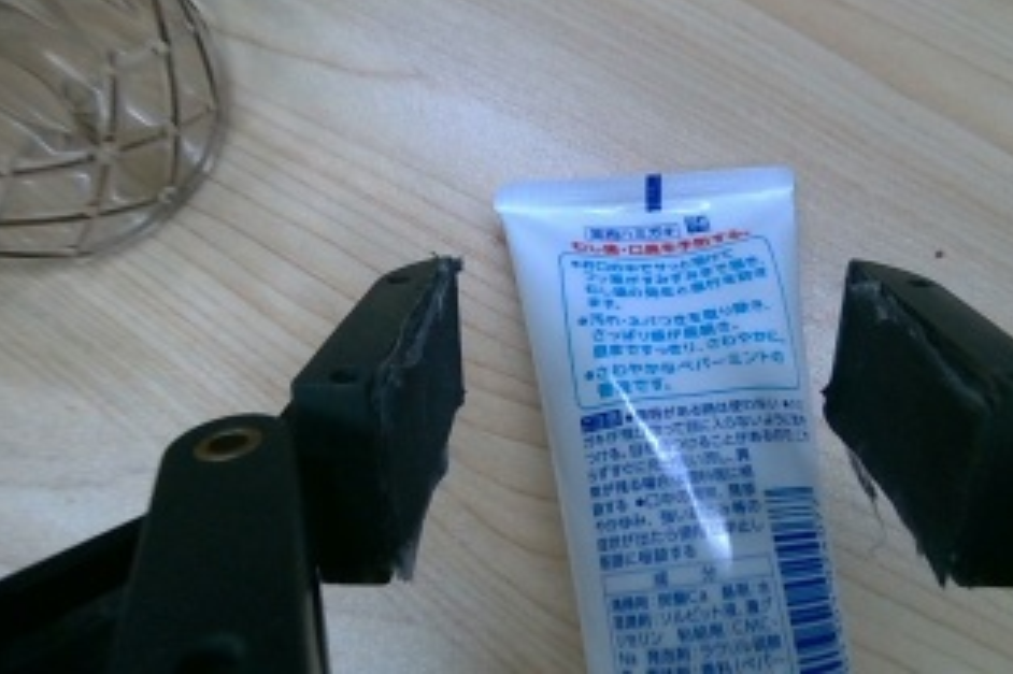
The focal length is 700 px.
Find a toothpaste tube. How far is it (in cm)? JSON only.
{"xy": [653, 256], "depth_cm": 13.8}
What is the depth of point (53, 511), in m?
0.13
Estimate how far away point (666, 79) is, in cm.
16.0
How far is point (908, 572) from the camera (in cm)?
13.8
